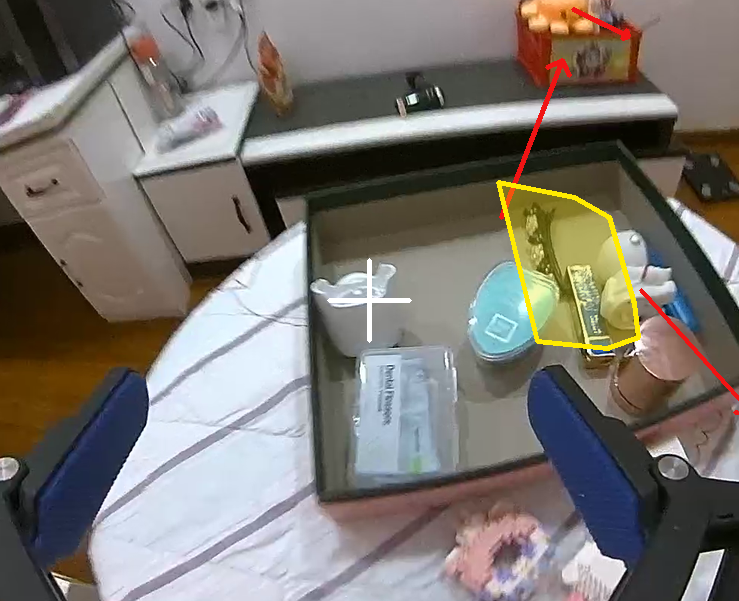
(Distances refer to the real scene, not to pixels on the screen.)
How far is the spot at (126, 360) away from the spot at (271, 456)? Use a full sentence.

The vector from the spot at (126, 360) to the spot at (271, 456) has a length of 1162 millimetres.

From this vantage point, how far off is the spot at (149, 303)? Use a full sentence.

In camera coordinates, the spot at (149, 303) has a depth of 1265 millimetres.

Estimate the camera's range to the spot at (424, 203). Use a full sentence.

From where the picture was taken, the spot at (424, 203) is about 377 millimetres away.

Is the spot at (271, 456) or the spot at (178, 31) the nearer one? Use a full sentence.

In the comparison between the spot at (271, 456) and the spot at (178, 31), the closer to the camera is the spot at (271, 456).

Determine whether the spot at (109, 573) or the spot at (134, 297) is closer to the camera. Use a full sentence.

The spot at (109, 573) and the spot at (134, 297) differ in depth, and the closer of them is the spot at (109, 573).

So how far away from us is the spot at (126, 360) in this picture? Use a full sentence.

The spot at (126, 360) lies at roughly 1246 millimetres from the camera.

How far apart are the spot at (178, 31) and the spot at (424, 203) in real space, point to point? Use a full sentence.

distance from the spot at (178, 31) to the spot at (424, 203) is roughly 1172 millimetres

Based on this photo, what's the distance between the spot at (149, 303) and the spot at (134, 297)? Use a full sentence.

The distance separating the spot at (149, 303) and the spot at (134, 297) is roughly 50 millimetres.

